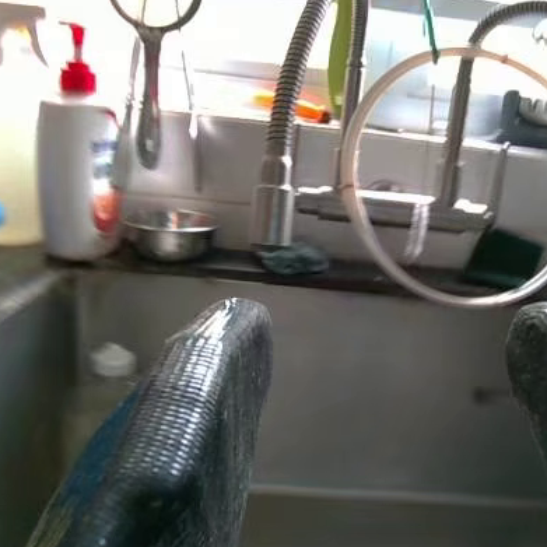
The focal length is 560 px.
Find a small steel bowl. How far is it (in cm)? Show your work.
Pixel: (165, 235)
Opposite edges: (129, 236), (213, 236)
Size in the image = 213 - 129 = 84 px
Actual size: about 7.5 cm
Depth = focal length * actual size / size in the image = 560 * 7.5 / 84 = 50.0 cm
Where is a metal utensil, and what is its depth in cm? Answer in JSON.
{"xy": [150, 35], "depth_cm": 49.5}
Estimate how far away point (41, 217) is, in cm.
47.4
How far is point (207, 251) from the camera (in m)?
0.528
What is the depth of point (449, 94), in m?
0.518
